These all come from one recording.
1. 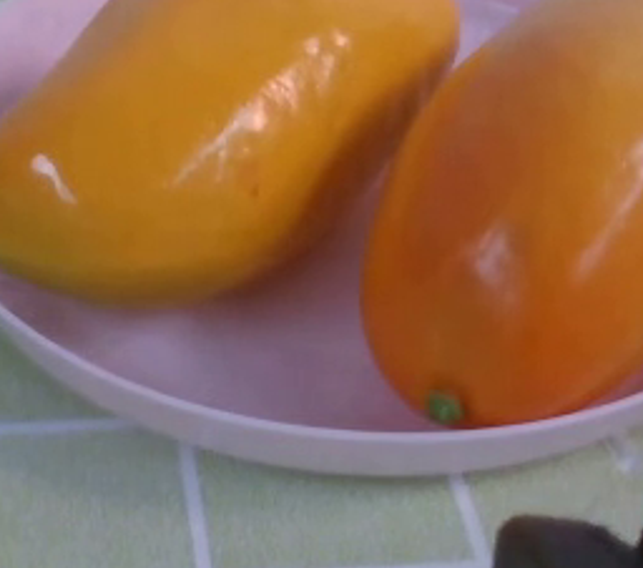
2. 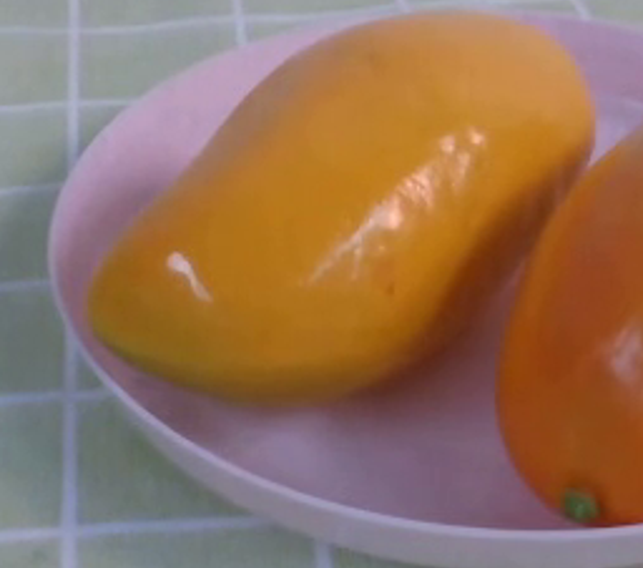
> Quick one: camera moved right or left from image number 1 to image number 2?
Left
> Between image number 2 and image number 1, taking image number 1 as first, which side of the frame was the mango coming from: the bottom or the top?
The top
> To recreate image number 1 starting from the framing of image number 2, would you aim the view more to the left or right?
Right
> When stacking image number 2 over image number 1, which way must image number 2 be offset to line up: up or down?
Up
